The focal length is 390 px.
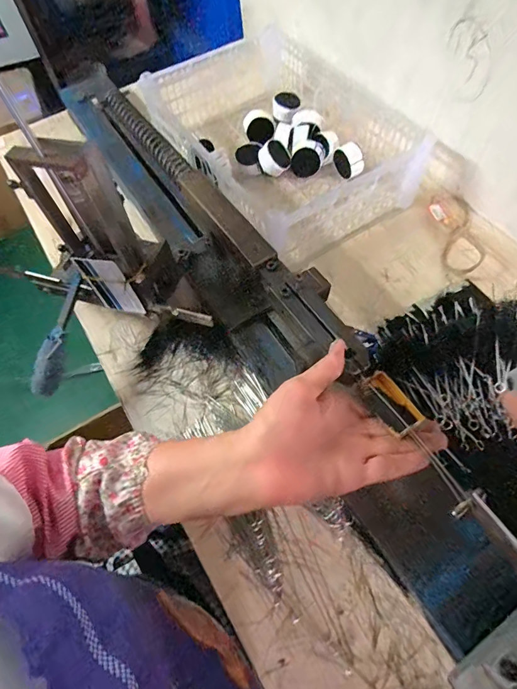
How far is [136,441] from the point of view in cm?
33.1

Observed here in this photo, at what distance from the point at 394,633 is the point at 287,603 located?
0.10 m

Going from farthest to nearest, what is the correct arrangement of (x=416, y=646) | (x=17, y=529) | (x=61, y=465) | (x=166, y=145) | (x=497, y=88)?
(x=497, y=88), (x=166, y=145), (x=416, y=646), (x=61, y=465), (x=17, y=529)

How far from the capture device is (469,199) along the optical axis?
1.945ft

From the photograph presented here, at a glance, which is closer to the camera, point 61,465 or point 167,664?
point 167,664

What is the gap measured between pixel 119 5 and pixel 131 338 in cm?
201.8

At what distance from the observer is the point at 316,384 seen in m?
0.29

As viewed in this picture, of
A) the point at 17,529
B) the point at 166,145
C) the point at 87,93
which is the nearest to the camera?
the point at 17,529

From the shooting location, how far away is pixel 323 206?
495mm

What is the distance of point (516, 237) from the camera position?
0.56 meters

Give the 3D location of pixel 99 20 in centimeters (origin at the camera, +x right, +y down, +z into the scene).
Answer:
(-76.3, -155.1, 184.3)

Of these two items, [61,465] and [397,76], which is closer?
[61,465]

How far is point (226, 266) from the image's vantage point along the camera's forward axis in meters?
0.51

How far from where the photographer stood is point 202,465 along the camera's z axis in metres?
0.29

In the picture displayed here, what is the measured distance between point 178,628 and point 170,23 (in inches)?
98.52

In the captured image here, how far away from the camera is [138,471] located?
303 mm

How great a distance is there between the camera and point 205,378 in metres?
0.50

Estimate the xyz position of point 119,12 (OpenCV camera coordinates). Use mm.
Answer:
(-646, -1542, 1787)

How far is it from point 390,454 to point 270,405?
102 mm

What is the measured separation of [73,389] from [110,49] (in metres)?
1.81

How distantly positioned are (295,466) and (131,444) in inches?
5.71

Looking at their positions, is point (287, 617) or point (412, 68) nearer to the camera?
point (287, 617)

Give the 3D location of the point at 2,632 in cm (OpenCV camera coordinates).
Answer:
(-12.0, 13.5, 18.0)
